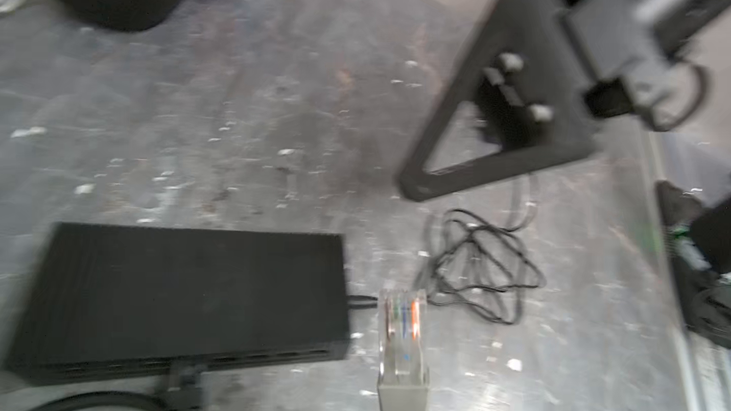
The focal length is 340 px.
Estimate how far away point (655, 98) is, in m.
0.129
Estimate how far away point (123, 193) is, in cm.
21.2
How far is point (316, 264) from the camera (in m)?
0.199
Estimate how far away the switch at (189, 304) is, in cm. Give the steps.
Real size ≈ 6.7 cm
Edge pixels: (189, 228), (189, 363)
Size in the image = 363 − 228 = 135 px
Distance = focal length × real size / size in the image = 340 × 6.7 / 135 = 16.9 cm
